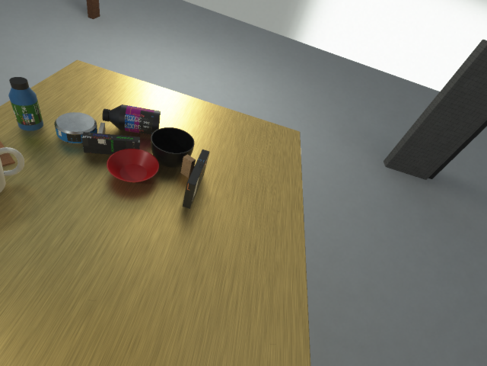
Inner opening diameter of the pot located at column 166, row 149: 3.9 inches
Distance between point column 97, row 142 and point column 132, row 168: 3.7 inches
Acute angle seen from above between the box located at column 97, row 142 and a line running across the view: 12°
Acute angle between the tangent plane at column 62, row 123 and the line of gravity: 89°
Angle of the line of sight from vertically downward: 48°
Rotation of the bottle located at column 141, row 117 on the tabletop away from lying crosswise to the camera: 7°
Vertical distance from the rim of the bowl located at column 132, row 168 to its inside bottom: 1.0 inches
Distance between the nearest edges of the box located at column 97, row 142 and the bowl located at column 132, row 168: 0.2 inches
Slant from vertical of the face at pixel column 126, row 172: 90°
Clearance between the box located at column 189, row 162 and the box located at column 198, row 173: 0.3 inches
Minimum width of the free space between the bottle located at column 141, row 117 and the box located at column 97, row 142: 2.1 inches
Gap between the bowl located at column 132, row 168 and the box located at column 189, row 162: 2.1 inches
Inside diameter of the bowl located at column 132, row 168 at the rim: 4.0 inches
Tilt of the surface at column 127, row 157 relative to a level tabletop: 47°
